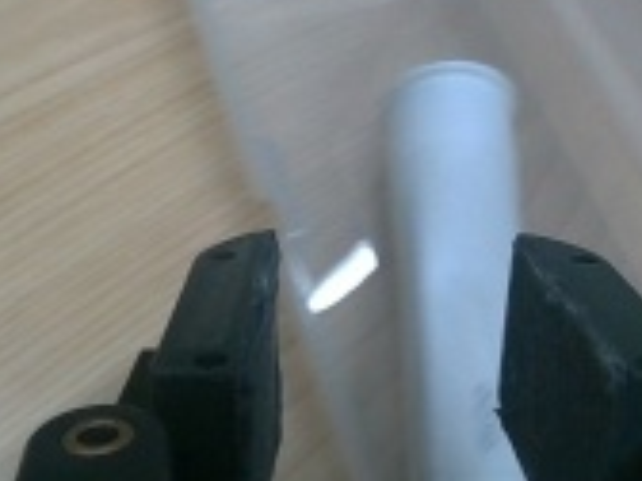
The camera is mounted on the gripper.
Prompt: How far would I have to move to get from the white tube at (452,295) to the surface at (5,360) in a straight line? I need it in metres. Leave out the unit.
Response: 0.08

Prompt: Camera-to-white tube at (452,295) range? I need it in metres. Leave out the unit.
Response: 0.14

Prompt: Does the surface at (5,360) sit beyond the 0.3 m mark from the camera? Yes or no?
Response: no

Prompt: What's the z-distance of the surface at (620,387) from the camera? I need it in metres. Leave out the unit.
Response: 0.07

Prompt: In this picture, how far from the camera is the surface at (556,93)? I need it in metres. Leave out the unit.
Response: 0.19

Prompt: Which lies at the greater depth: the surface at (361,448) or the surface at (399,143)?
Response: surface at (399,143)

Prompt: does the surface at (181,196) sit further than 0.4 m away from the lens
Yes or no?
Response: no

